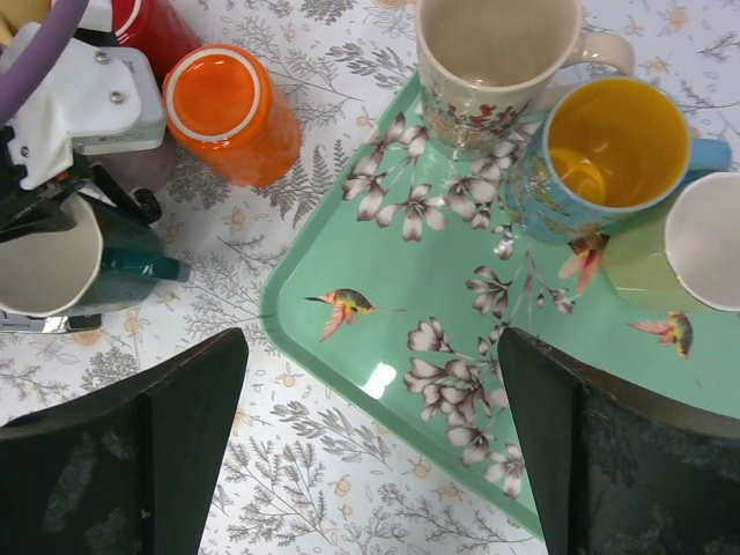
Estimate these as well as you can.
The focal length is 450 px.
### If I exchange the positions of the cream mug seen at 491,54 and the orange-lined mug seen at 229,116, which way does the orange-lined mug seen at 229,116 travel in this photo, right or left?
right

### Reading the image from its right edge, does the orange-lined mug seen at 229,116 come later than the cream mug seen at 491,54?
yes

